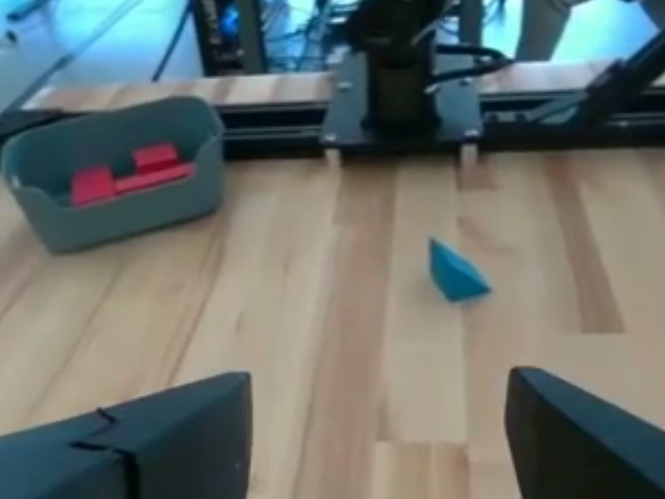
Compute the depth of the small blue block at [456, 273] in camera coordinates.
42.1 centimetres.
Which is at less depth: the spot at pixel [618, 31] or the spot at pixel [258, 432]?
The spot at pixel [258, 432].
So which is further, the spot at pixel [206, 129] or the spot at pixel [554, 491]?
The spot at pixel [206, 129].
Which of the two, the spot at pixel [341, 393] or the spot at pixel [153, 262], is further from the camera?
The spot at pixel [153, 262].
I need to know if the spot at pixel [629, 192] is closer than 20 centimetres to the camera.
No.
